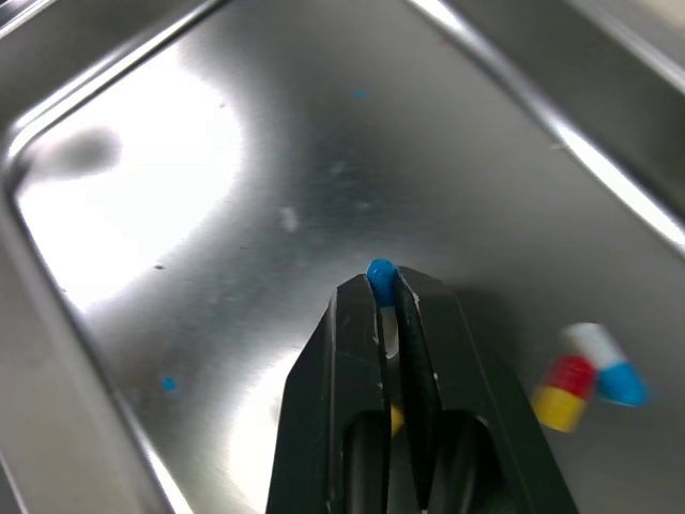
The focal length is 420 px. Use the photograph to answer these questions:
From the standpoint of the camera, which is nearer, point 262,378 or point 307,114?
point 262,378

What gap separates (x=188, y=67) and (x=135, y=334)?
0.099 meters

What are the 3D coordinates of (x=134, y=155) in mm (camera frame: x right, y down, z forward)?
(-74, -36, 148)

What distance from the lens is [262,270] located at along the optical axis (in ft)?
0.423

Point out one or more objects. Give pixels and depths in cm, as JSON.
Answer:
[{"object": "blue-white capsule", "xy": [380, 275], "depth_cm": 10.2}]

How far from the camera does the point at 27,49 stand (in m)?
0.147

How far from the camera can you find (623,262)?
0.116 metres

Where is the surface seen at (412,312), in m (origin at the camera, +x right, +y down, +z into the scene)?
(0.013, 0.010, 0.077)

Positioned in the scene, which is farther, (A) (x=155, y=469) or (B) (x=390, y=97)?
(B) (x=390, y=97)

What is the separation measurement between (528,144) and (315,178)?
0.068 metres

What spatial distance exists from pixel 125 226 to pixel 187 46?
74 mm

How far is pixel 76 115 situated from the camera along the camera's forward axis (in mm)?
157

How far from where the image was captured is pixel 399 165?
0.436ft

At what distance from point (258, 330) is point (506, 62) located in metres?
0.113

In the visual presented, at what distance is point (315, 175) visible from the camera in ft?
0.446

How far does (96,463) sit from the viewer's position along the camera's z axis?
115 mm

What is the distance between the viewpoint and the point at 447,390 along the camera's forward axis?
0.059m
